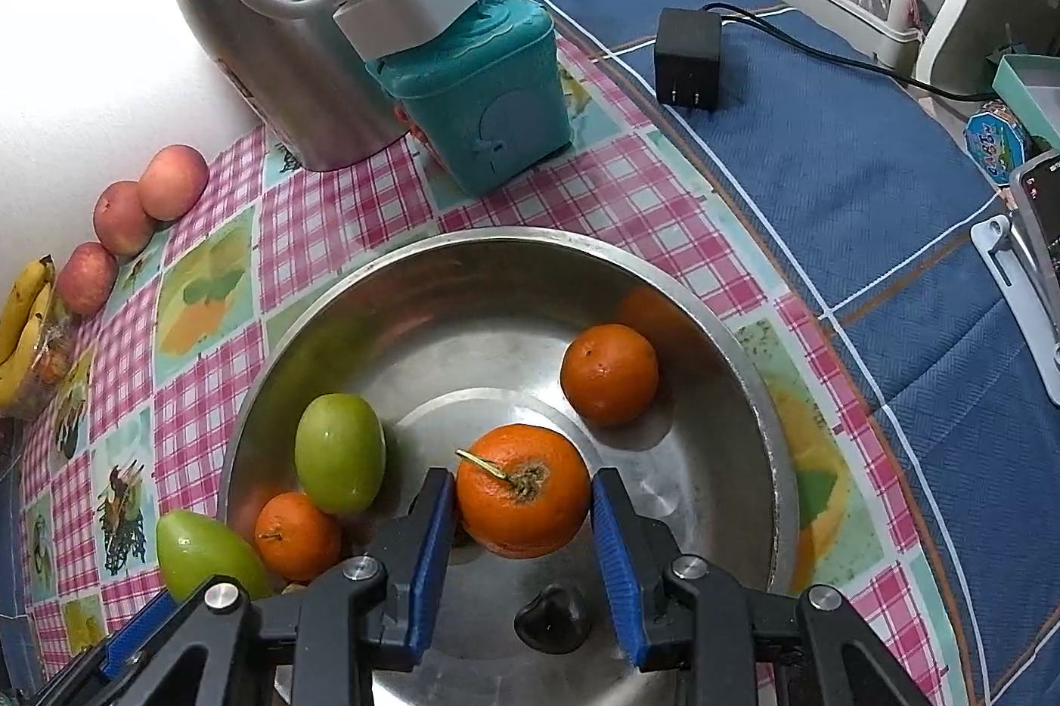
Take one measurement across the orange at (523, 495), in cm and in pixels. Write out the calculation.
Actual size ≈ 3.5 cm
Edges: (523, 425), (523, 558)
Apparent size = 558 - 425 = 133 px
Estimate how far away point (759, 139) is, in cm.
21.0
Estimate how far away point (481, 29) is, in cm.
16.4
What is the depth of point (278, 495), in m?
0.19
